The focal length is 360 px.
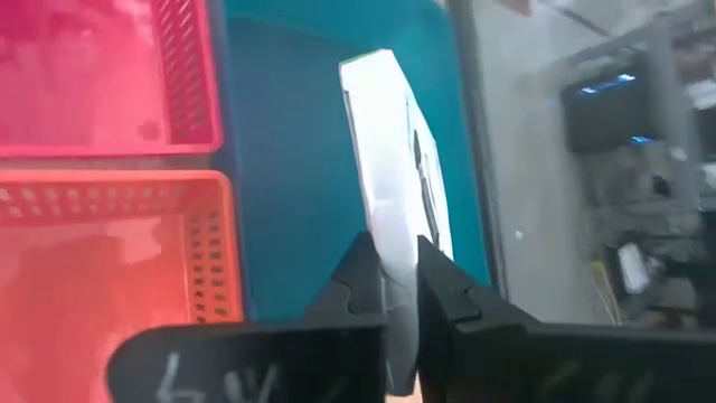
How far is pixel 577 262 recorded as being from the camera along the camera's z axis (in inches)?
85.91

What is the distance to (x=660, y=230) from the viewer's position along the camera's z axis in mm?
1804

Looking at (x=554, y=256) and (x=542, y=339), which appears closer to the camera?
(x=542, y=339)

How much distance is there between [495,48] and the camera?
1976 millimetres

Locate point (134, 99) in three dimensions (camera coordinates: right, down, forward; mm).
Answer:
(-127, -58, 206)

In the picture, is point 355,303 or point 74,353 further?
point 74,353

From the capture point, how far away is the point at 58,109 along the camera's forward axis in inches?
7.27

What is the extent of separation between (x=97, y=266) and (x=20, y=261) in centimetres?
3.0

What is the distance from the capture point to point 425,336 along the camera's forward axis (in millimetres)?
73

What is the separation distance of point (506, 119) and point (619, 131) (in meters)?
0.659

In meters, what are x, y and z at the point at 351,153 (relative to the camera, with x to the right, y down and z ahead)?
(-0.004, -0.038, 0.295)

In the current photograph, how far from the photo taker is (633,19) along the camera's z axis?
2153 mm

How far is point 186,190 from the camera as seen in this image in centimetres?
18.0

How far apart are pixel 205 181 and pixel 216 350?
0.153 metres

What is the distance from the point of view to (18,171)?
0.133 metres

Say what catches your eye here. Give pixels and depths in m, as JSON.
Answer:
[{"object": "white card", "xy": [394, 235], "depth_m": 0.084}]

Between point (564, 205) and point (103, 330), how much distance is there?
2415 millimetres

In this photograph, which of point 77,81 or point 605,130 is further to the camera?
point 605,130
